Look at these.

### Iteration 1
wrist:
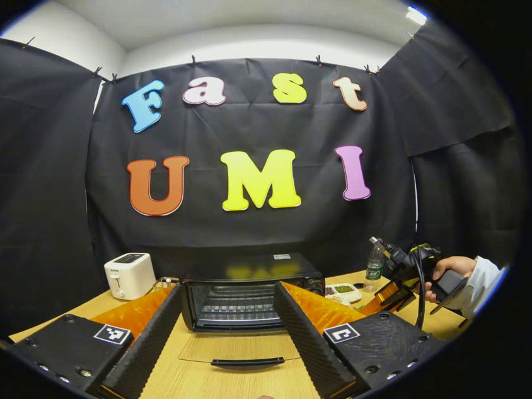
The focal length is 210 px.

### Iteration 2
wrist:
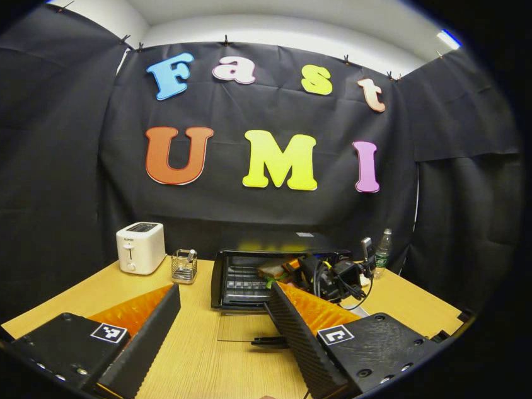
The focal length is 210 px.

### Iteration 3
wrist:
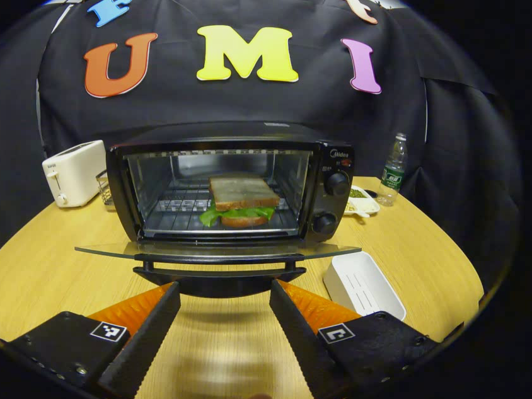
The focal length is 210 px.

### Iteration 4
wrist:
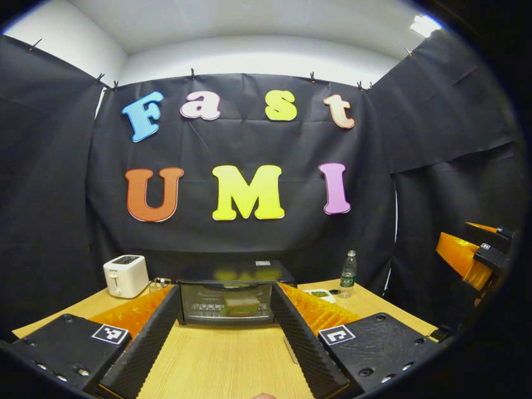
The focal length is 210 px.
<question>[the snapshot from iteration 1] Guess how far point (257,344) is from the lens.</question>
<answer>roughly 344 millimetres</answer>
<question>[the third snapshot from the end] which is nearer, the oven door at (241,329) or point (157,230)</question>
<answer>the oven door at (241,329)</answer>
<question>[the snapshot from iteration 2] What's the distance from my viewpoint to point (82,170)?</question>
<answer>roughly 563 millimetres</answer>
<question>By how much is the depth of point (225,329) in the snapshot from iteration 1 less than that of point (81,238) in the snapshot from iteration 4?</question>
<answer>272 millimetres</answer>
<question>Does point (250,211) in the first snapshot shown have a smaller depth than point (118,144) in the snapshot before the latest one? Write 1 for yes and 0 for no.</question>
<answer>0</answer>
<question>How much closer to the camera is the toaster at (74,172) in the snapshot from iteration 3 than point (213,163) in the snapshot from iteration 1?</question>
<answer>512 millimetres</answer>
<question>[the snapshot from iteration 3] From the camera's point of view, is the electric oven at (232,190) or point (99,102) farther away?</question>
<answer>point (99,102)</answer>
